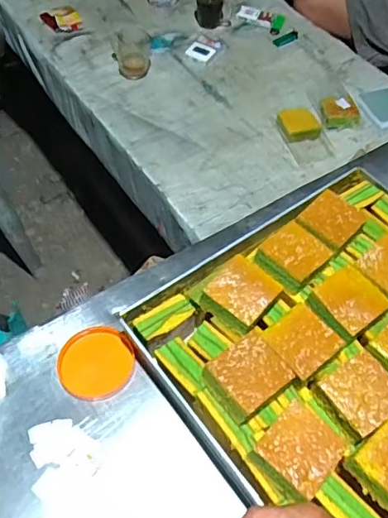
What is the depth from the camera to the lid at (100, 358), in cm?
67.7
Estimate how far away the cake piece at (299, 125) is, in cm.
110.3
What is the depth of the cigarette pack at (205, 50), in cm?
125.5
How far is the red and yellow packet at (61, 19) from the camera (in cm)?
127.7
